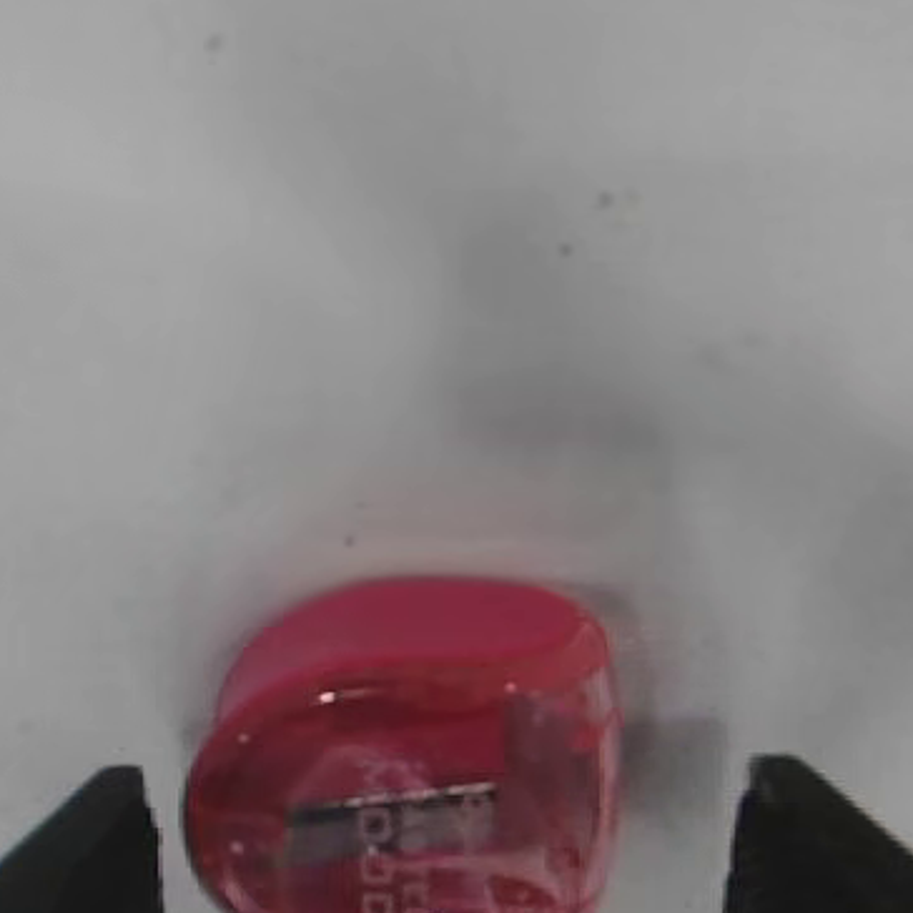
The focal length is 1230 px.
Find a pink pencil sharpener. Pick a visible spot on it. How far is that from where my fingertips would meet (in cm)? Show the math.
Where the fingertips would meet: at (436, 797), depth ~ 12.1 cm
Pink pencil sharpener: at (397, 781), depth ~ 11.1 cm
Forward = object depth - fingertip depth = 11.1 - 12.1 = -1.0 cm
Right of the fingertips ~ -0.3 cm
Down from the fingertips ~ -0.4 cm
Straight-line distance = sqrt(forward**2 + right**2 + down**2) = sqrt((-1.0)**2 + (-0.3)**2 + (-0.4)**2) = 1.1 cm
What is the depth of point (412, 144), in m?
0.11
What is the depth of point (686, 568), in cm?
12.1
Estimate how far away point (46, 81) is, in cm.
10.6
